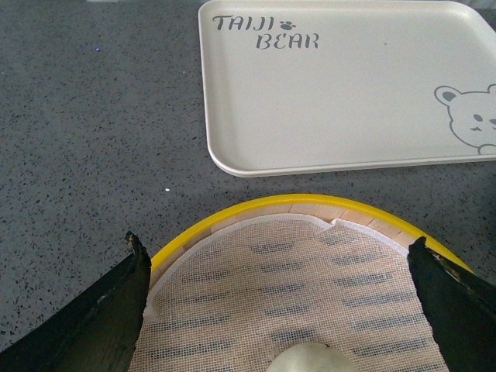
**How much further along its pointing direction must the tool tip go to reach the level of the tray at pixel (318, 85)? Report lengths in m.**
0.276 m along the approach axis.

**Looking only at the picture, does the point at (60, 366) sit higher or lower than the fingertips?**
The point at (60, 366) is lower in the picture.

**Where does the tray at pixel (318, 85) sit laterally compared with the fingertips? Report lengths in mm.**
69 mm right to line up with the tray at pixel (318, 85).

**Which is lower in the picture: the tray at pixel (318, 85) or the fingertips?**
In the picture, the fingertips appear lower than the tray at pixel (318, 85).

